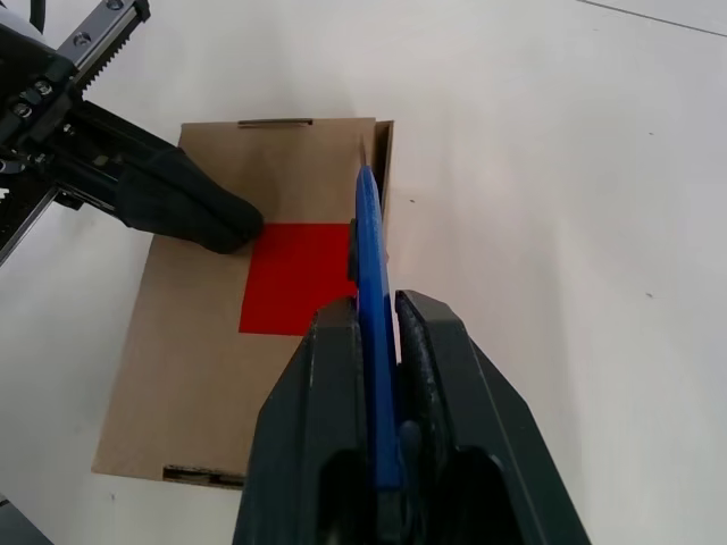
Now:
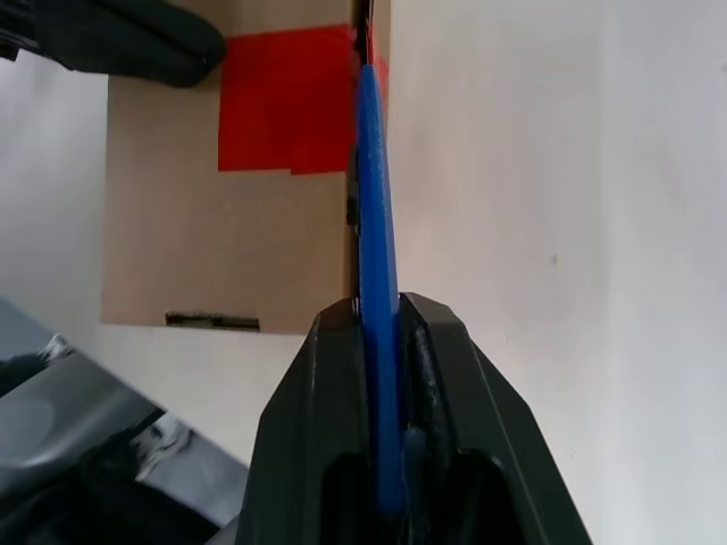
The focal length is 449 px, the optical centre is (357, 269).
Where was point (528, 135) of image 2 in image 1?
[508, 318]
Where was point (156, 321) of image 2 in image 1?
[151, 475]
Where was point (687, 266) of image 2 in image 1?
[657, 449]
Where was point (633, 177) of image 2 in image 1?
[599, 362]
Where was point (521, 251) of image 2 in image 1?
hidden
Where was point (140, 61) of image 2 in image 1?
[190, 230]
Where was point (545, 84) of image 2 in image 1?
[520, 278]
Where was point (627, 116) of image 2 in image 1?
[589, 310]
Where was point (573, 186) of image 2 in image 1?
[548, 366]
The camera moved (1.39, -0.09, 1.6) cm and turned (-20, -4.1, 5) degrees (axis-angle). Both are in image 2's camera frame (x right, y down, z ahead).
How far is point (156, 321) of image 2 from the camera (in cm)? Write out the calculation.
In image 1: (151, 475)
Lens distortion: small
Corrected for the turn = (151, 475) rotated by (20, 4.1, -5) degrees = (216, 316)
Shift in x = 216 - 156 = 60 px
Pixels from centre = 216 - 357 = -141 px
Depth = (focal length · move right - pixels from centre · move ahead) / shift = (449 · 1.39 - (-141) · 1.6) / 60 = (624.11 - (-225.6)) / 60 = 849.71 / 60 = 14.2 cm
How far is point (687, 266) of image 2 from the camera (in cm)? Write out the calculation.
In image 1: (657, 449)
Lens distortion: small
Corrected for the turn = (657, 449) rotated by (20, 4.1, -5) degrees = (692, 261)
Shift in x = 692 - 687 = 5 px, too small to triangulate
Depth by eye ≈ 16.7 cm
